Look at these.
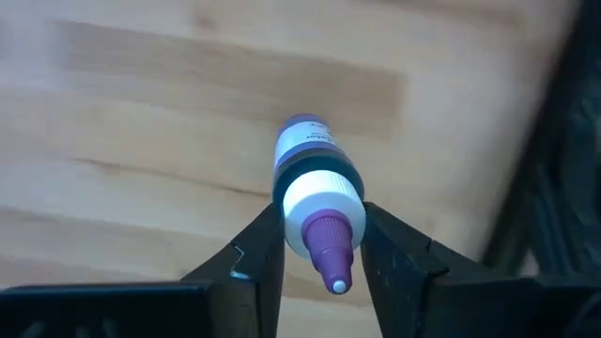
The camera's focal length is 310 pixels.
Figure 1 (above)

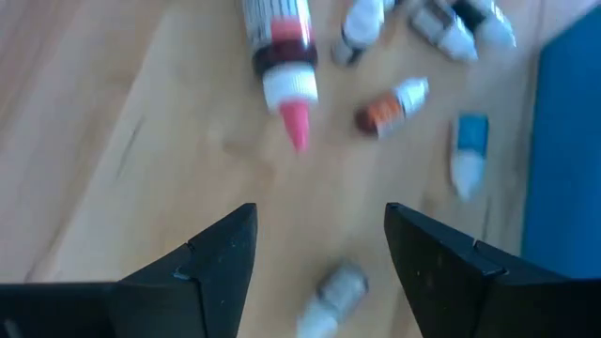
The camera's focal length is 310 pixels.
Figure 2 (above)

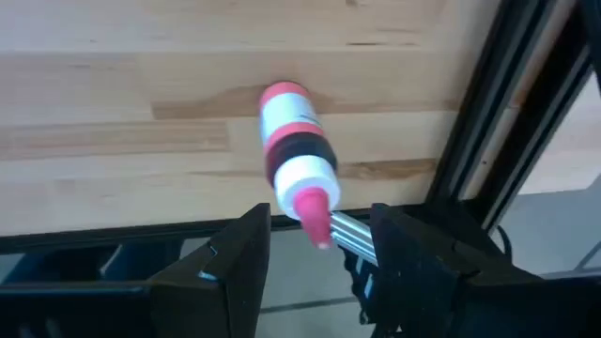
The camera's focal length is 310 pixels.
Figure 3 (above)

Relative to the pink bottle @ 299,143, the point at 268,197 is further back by 10.8cm.
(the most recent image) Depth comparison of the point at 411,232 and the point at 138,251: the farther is the point at 138,251.
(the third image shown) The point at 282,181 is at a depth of 14.4cm.
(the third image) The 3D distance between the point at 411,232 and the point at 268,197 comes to 18.8cm.
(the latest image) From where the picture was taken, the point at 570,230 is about 138.1cm away.
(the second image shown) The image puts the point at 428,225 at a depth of 8.4cm.
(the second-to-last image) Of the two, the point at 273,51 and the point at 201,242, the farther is the point at 273,51.
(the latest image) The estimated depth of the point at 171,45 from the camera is 17.6cm.
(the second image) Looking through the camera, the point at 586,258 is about 14.4cm away.
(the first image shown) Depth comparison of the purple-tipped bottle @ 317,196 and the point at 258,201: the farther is the point at 258,201.
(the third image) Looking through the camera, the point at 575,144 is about 26.2cm away.
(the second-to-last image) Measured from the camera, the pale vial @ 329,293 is 15.6cm away.
